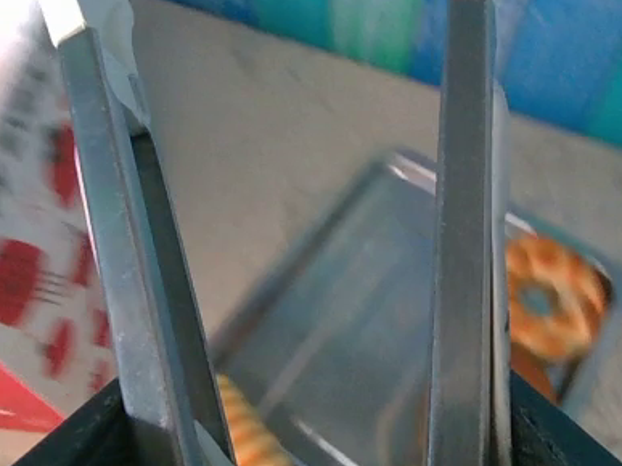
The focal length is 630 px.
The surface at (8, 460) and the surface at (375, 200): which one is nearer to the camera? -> It's the surface at (8, 460).
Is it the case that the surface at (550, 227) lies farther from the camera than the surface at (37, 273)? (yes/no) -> yes
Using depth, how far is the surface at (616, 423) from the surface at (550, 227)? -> 0.171 m
